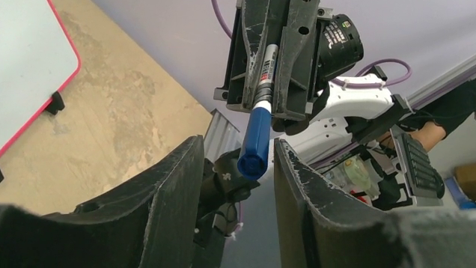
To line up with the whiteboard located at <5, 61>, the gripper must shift left.
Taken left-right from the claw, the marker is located 8 mm to the right.
